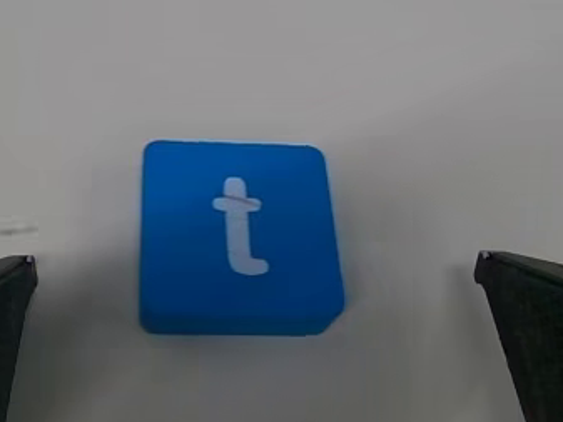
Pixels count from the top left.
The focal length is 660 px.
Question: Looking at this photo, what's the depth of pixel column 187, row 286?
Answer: approximately 4.0 in

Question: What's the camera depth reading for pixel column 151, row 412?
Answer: approximately 4.0 in

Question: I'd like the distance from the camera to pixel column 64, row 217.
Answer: approximately 4.5 in

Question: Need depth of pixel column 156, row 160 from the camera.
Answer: approximately 4.4 in

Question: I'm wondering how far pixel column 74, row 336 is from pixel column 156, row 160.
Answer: approximately 1.3 in

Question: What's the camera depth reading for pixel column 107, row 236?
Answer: approximately 4.6 in

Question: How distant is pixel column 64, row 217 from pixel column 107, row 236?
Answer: approximately 0.3 in

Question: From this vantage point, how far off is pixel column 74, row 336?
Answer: approximately 4.1 in

